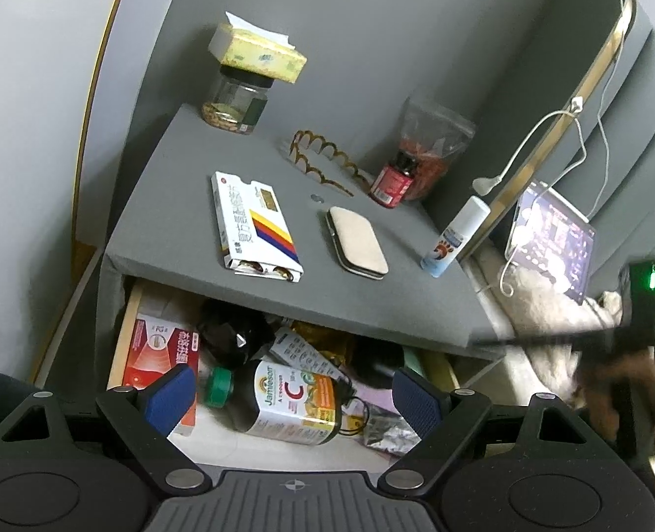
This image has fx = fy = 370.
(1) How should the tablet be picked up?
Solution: Gently by its edges, minding the cable
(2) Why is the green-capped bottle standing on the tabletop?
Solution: It isn't on the tabletop; the green-capped bottle is lying in the open drawer.
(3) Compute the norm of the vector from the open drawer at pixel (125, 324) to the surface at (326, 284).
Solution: roughly 20.2cm
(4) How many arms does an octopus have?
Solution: An octopus has eight arms.
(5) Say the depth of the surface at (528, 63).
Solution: Roughly 60.9cm.
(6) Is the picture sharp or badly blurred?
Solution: Mostly sharp
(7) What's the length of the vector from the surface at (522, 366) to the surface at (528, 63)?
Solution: roughly 58.4cm
